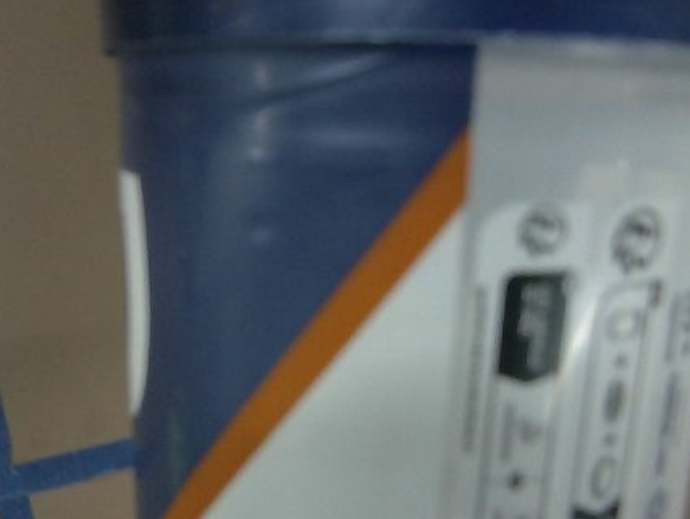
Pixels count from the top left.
How far away does the spot at (x=58, y=277) sit from the point where this was shot (millimetres)?
221 mm
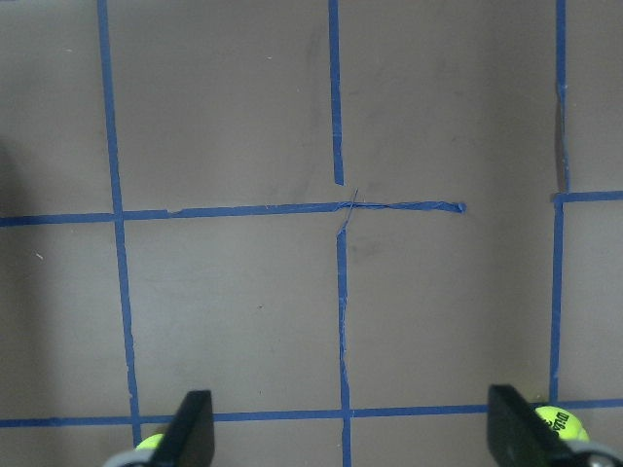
How far away does the spot at (x=298, y=36) sit from the point where this was shot (millimetres)?
472 mm
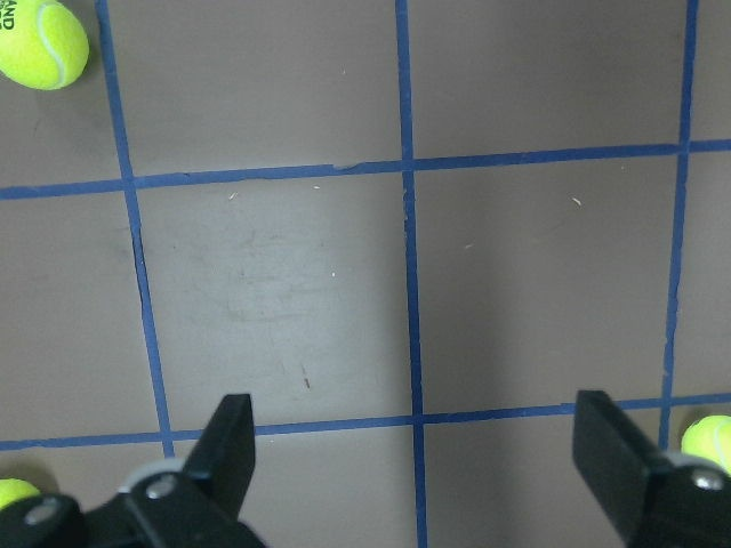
How far away does the spot at (x=602, y=45) sit from the point where this was shot (millimetres)?
440 mm
